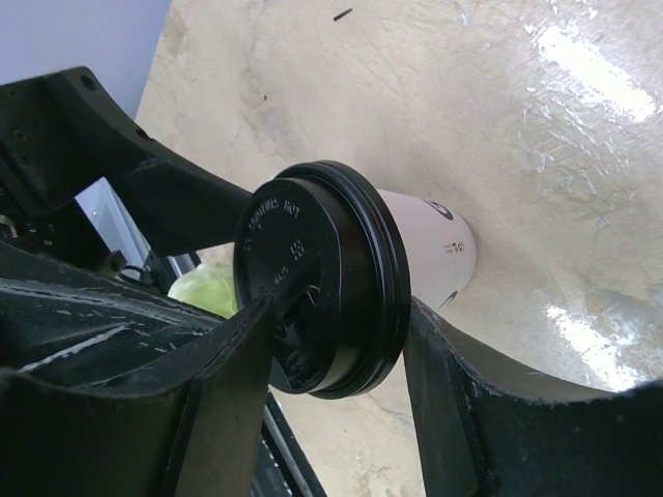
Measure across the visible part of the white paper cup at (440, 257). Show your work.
Real size ~ 5.7 cm
Endpoints: (421, 199), (453, 297)
Size in pixels = sqrt((453 - 421)**2 + (297 - 199)**2) = 103 px
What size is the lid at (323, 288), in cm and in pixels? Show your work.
Real size ~ 8.4 cm
Endpoints: (299, 165), (345, 396)
Size in pixels = sqrt((345 - 299)**2 + (396 - 165)**2) = 236 px
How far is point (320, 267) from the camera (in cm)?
13.0
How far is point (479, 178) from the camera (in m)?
0.23
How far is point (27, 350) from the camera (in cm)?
12.9
